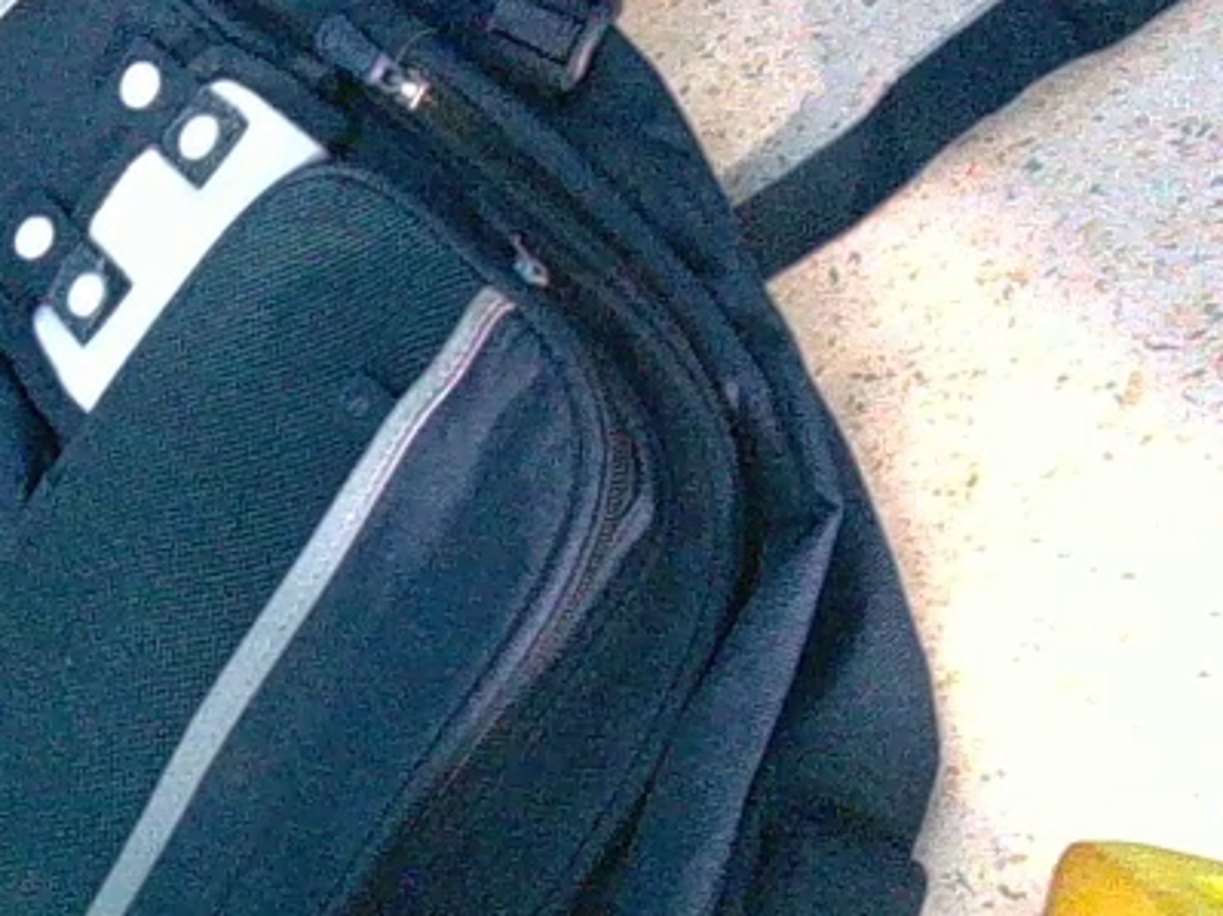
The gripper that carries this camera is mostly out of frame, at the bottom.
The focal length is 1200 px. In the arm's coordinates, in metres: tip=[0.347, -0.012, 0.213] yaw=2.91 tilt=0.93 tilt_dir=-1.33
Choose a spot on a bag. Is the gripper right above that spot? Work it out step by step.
Bag: pixel (317, 605)
Spot straight below the gripper: (979, 884)
Gap right in the picture ≈ -0.126 m
Gap up in the picture ≈ 0.063 m
Picture right, in the arm's axes = (cos(yaw), sin(yaw)) = (cos(2.91), sin(2.91)) = (-0.973, 0.230)
Picture up, in the arm's axes = (-sin(yaw), cos(yaw)) = (-0.230, -0.973)
Move = gap right × picture right + gap up × picture up = -0.126 × (-0.973, 0.230) + 0.063 × (-0.230, -0.973) = (0.108, -0.090) m
New position = tip + move = (0.347, -0.012) + (0.108, -0.090) = (0.455, -0.102) m
Distance to move = √(0.108² + (-0.090)²) = 0.141 m
Lined up (within 0.02 m)? 0.141 ≥ 0.02, so no
